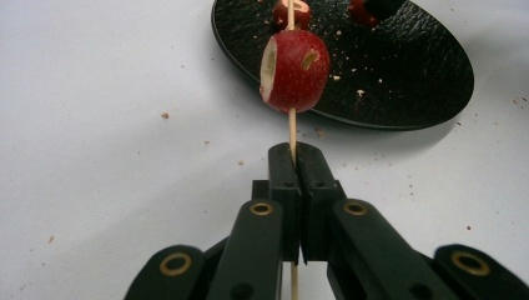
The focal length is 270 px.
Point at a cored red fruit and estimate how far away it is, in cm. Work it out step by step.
Location: (295, 64)
Opposite edges: (293, 107), (297, 31)
Apparent span = √((297 − 293)² + (107 − 31)²) = 76 px
Actual span ≈ 2.4 cm
Depth = focal length × actual span ÷ apparent span = 270 × 2.4 ÷ 76 = 8.5 cm
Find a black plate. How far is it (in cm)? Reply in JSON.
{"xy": [401, 61], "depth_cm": 22.3}
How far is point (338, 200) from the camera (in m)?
0.074
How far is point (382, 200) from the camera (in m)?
0.155
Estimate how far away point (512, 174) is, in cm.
18.2
